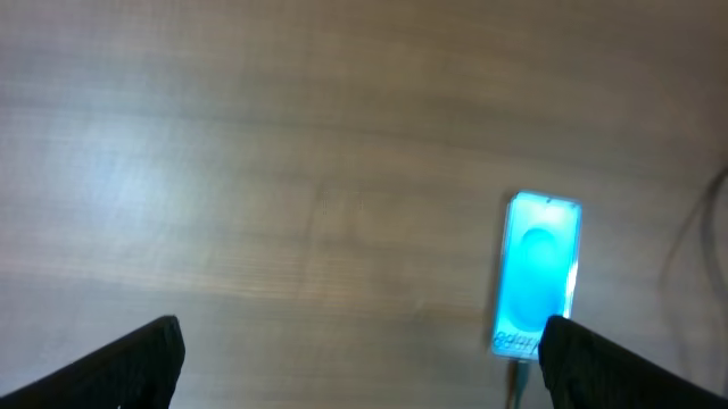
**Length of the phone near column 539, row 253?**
5.9 inches.

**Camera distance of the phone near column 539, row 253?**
13.3 inches.

